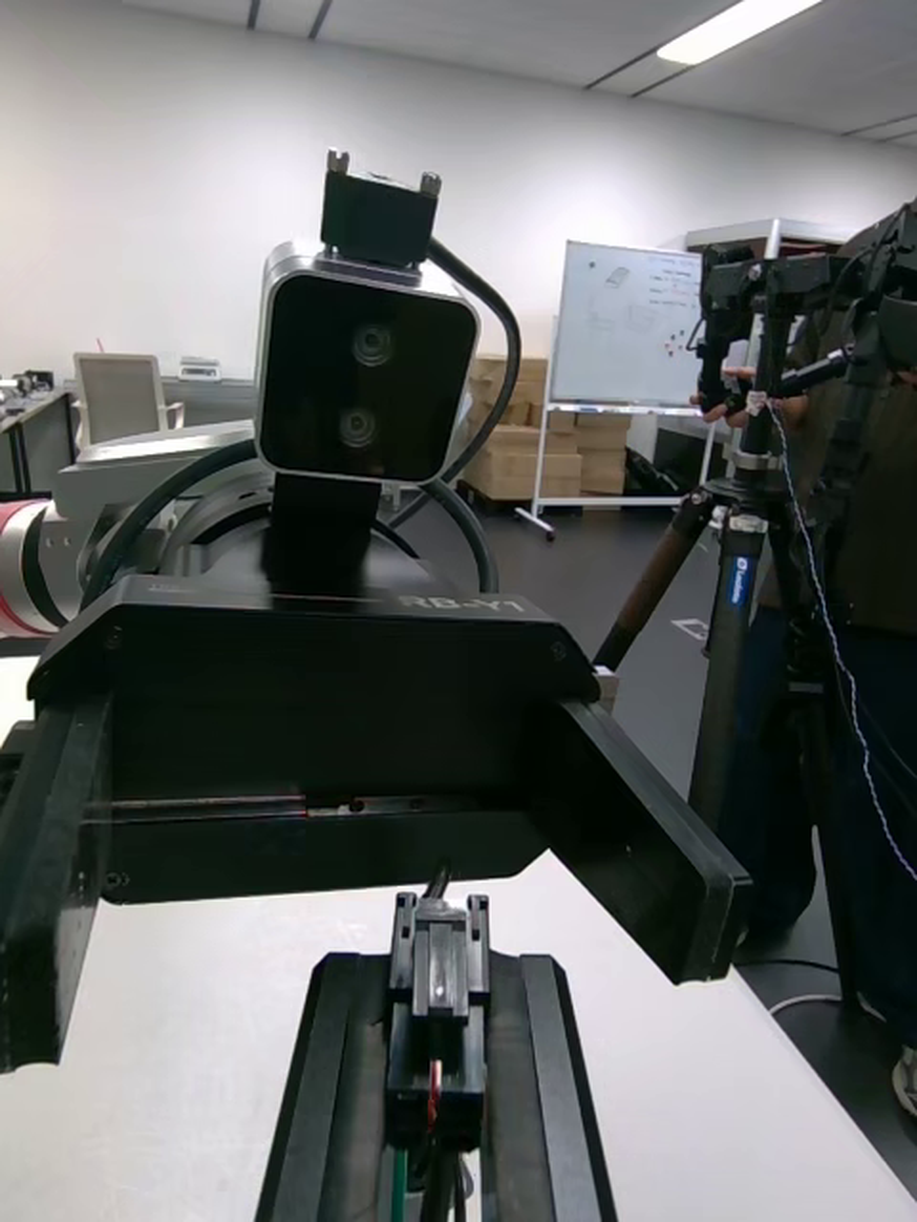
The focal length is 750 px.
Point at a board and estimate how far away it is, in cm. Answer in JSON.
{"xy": [619, 325], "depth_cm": 428.4}
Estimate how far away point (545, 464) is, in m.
4.899
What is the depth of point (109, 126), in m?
3.831
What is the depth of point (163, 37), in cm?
379.0
